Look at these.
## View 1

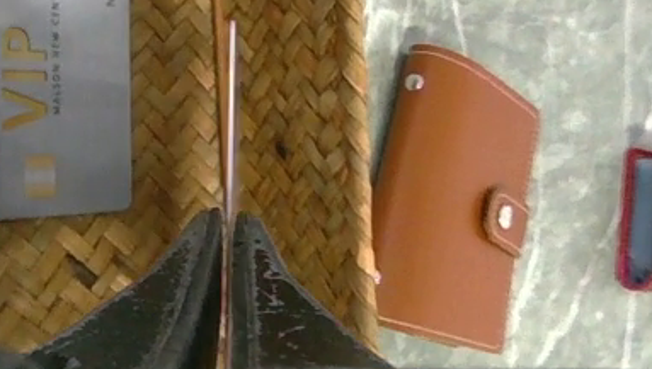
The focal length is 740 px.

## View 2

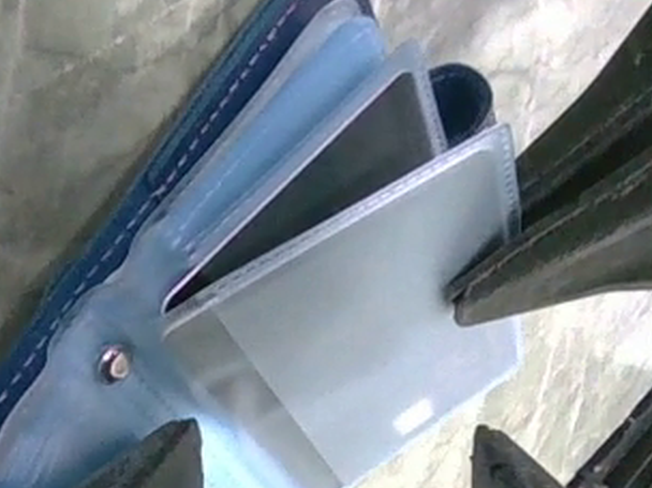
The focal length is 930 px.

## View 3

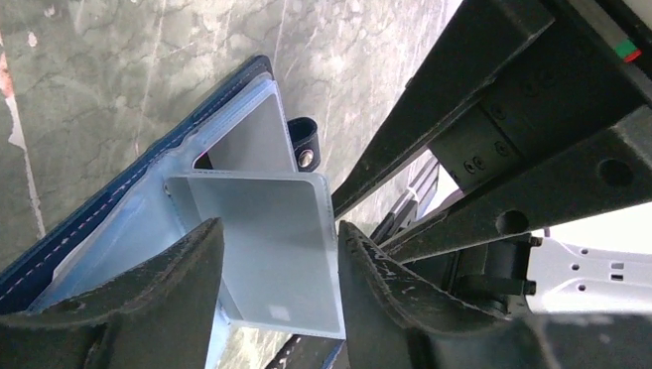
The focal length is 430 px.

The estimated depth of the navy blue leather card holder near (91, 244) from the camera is 0.13 meters.
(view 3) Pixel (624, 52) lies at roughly 0.11 meters from the camera.
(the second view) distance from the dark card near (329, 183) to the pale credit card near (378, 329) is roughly 0.03 meters
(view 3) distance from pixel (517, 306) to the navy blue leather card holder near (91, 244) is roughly 0.38 meters
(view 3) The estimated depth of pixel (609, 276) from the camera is 0.37 meters.
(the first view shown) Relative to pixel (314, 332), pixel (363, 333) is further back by 0.10 meters.
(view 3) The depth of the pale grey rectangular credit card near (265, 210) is 0.15 meters.
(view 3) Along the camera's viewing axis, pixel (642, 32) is 0.11 meters out.
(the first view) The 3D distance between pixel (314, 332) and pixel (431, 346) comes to 0.23 meters.
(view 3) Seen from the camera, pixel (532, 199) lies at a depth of 0.13 meters.
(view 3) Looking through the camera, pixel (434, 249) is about 0.15 meters away.
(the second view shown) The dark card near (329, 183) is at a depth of 0.15 meters.
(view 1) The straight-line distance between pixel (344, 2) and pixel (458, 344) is 0.16 meters.
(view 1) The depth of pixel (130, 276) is 0.21 meters.
